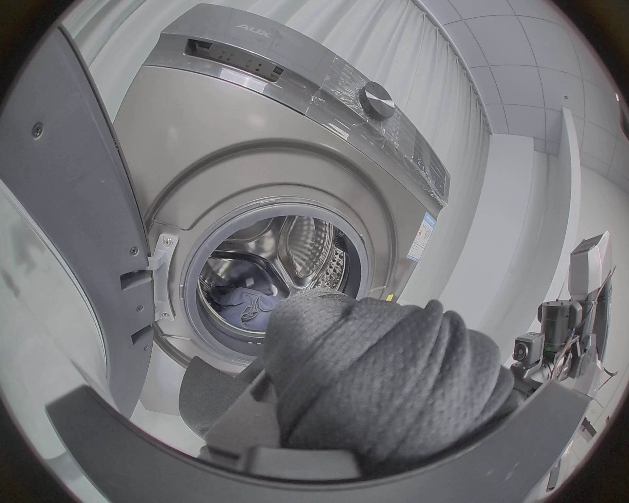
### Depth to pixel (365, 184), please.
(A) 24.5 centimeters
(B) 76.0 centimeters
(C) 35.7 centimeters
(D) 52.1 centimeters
A

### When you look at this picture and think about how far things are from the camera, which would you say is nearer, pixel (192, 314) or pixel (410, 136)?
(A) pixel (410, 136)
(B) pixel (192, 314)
B

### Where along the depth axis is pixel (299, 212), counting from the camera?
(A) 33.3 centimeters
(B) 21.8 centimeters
B

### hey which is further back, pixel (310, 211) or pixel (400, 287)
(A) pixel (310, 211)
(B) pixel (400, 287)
B

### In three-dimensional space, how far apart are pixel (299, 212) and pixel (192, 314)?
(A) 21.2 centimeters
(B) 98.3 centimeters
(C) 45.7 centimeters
A

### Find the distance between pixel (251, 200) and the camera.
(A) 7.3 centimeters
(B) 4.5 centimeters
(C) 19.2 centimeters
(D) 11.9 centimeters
C

